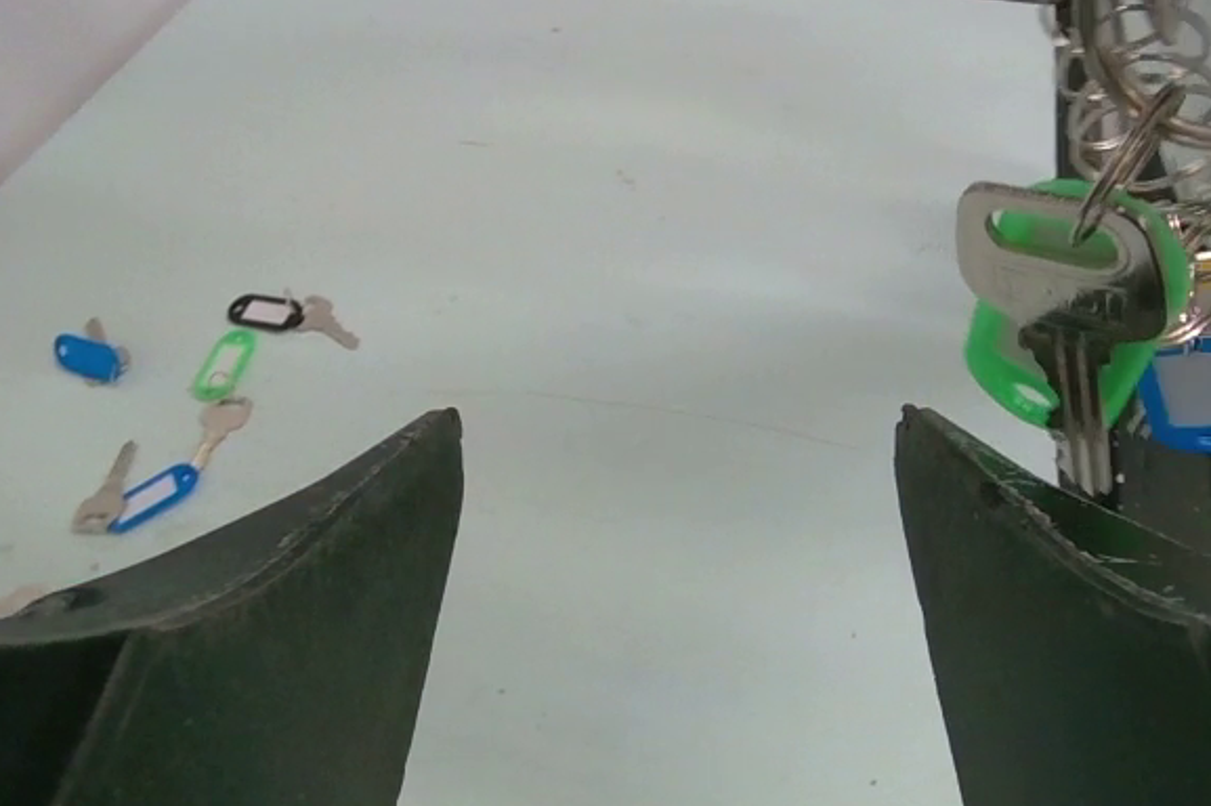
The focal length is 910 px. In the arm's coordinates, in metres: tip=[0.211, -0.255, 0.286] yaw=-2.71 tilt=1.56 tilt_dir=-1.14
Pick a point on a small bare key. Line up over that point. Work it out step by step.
Small bare key: pixel (227, 414)
Spot straight below the gripper: (724, 802)
Error right in the image ≈ -0.266 m
Error up in the image ≈ 0.193 m
Image right, in the arm's axes = (cos(yaw), sin(yaw)) = (cos(-2.71), sin(-2.71)) = (-0.908, -0.418)
Image up, in the arm's axes = (-sin(yaw), cos(yaw)) = (0.418, -0.908)
Move = error right · image right + error up · image up = -0.266 · (-0.908, -0.418) + 0.193 · (0.418, -0.908) = (0.322, -0.064) m
Target = tip + move = (0.211, -0.255) + (0.322, -0.064) = (0.533, -0.319) m
Distance to move = √(0.322² + (-0.064)²) = 0.328 m
Lined up already (within 0.02 m)? 0.328 ≥ 0.02, so no
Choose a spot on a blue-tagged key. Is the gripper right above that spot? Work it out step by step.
Blue-tagged key: pixel (173, 483)
Spot straight below the gripper: (724, 802)
Error right in the image ≈ -0.279 m
Error up in the image ≈ 0.148 m
Image right, in the arm's axes = (cos(yaw), sin(yaw)) = (cos(-2.71), sin(-2.71)) = (-0.908, -0.418)
Image up, in the arm's axes = (-sin(yaw), cos(yaw)) = (0.418, -0.908)
Move = error right · image right + error up · image up = -0.279 · (-0.908, -0.418) + 0.148 · (0.418, -0.908) = (0.315, -0.018) m
Target = tip + move = (0.211, -0.255) + (0.315, -0.018) = (0.526, -0.273) m
Distance to move = √(0.315² + (-0.018)²) = 0.316 m
Lined up (within 0.02 m)? 0.316 ≥ 0.02, so no
